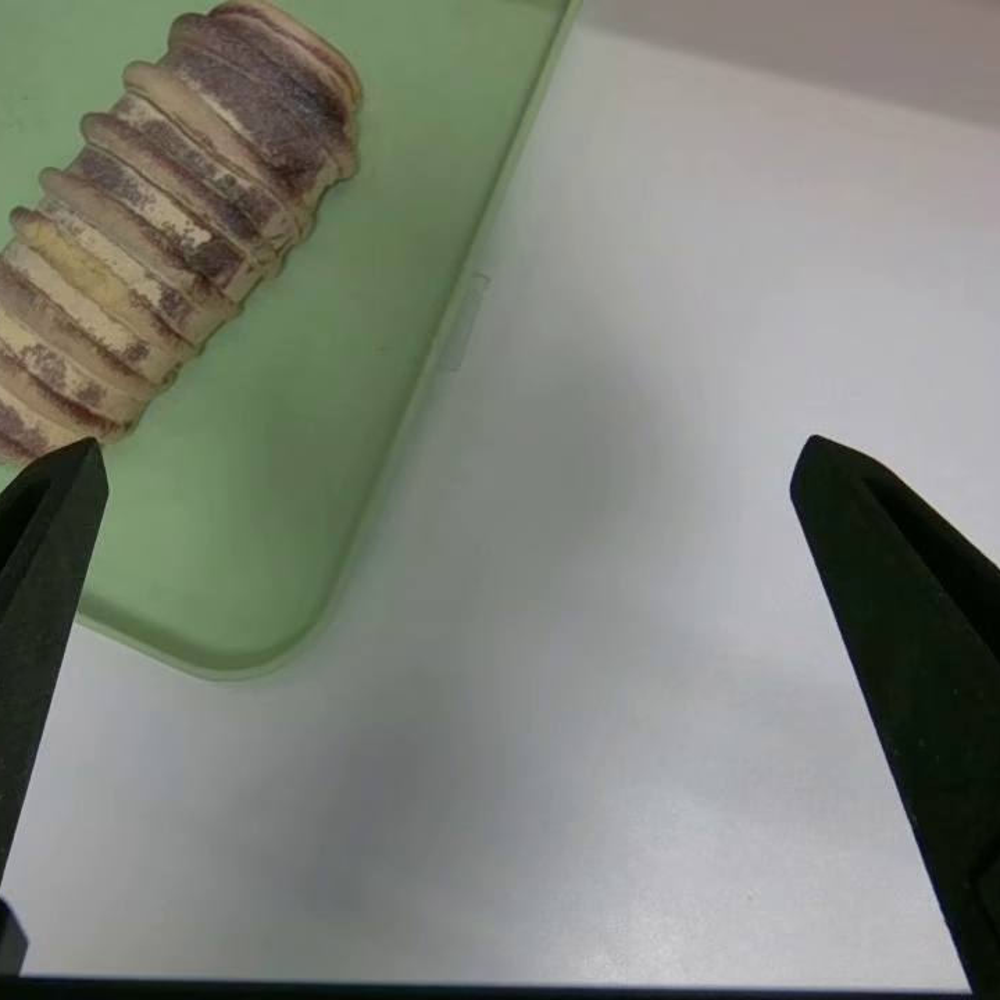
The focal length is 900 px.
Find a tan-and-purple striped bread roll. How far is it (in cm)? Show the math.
Location: (167, 220)
Opposite edges: (65, 167), (235, 314)
Span in pixels = sqrt((235 - 65)**2 + (314 - 167)**2) = 225 px
Physical span ~ 6.2 cm
Distance = focal length * physical span / span in pixels = 900 * 6.2 / 225 = 24.8 cm
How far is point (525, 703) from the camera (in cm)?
25.1
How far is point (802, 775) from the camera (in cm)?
23.6
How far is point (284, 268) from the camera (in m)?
0.280
